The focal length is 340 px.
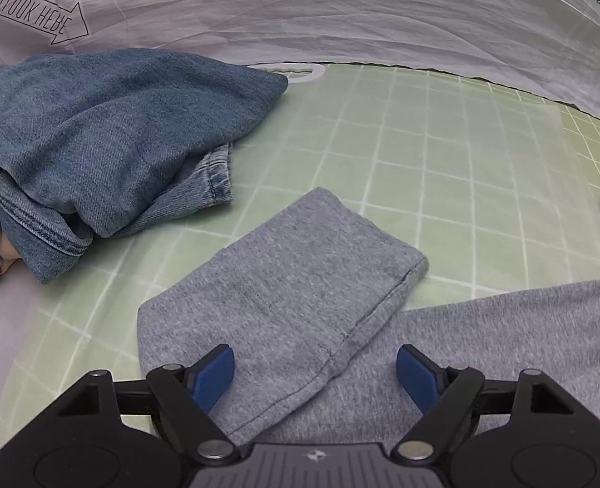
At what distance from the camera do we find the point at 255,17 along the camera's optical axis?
350 mm

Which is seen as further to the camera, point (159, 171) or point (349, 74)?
point (349, 74)

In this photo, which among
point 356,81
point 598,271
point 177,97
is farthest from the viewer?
point 356,81

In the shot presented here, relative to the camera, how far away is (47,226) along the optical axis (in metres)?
0.185

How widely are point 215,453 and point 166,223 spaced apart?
0.198 metres

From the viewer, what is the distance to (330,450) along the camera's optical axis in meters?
0.057

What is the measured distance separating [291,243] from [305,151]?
0.101 m

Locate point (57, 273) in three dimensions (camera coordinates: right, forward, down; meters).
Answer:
(-0.169, 0.192, 0.017)

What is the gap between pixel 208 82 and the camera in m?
0.281

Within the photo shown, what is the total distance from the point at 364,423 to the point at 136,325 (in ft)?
0.466

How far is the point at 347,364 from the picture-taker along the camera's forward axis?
0.491 ft

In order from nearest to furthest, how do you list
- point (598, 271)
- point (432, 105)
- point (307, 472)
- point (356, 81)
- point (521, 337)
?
point (307, 472) → point (521, 337) → point (598, 271) → point (432, 105) → point (356, 81)

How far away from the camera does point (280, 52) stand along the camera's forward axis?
37.2 centimetres

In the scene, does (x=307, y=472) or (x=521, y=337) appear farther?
(x=521, y=337)

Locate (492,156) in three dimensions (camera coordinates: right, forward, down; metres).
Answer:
(0.160, 0.247, -0.076)

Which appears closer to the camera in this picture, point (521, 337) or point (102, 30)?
point (521, 337)

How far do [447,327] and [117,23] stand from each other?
1.507 feet

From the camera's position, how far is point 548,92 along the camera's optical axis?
32.2 cm

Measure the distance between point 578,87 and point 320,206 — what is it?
0.419 meters

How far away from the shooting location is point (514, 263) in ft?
0.614

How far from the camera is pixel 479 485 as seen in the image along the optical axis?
42 mm

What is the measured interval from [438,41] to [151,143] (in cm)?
34.2

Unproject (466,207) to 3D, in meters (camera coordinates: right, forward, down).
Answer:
(0.116, 0.217, -0.027)
